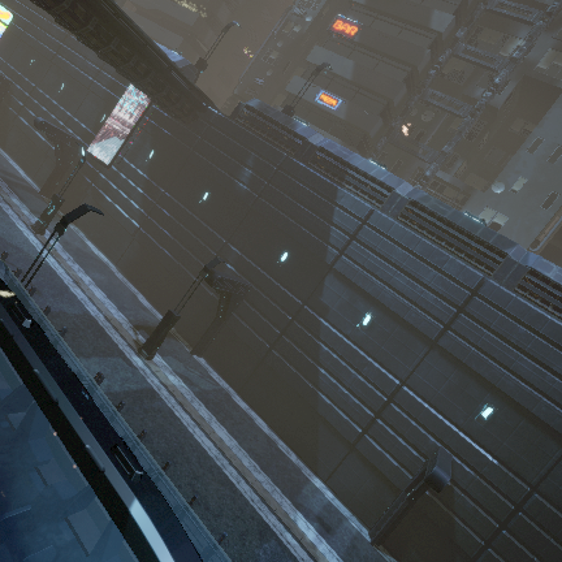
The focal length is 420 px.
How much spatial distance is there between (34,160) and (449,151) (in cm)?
3175

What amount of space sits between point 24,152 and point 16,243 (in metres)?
16.7

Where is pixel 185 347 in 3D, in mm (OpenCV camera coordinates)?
(-5298, 3635, 22939)

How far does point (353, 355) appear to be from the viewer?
20.1m

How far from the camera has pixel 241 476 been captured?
52.7 feet

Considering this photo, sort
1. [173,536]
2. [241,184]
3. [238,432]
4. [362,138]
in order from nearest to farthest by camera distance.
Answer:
[173,536]
[238,432]
[241,184]
[362,138]

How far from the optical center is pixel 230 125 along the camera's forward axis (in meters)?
24.9

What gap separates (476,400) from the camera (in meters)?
18.1

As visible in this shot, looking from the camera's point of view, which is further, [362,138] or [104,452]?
[362,138]

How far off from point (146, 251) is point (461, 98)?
89.1ft

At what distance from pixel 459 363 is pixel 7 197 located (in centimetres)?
2699

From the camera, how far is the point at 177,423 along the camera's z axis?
16.2 meters

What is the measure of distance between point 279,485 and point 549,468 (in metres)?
10.6

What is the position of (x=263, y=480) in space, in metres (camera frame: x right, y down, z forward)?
(-0.72, 7.82, 16.77)

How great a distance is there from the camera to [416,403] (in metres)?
18.8

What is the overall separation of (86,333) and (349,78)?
2786 centimetres

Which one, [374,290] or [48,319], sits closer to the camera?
[48,319]

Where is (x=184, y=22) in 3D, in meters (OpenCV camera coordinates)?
(-10.63, -28.29, 43.89)

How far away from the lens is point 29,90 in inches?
1313

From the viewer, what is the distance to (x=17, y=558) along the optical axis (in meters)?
5.32

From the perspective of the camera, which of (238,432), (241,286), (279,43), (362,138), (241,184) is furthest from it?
(279,43)

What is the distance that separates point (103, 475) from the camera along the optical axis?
15.2 feet

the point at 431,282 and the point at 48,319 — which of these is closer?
the point at 48,319
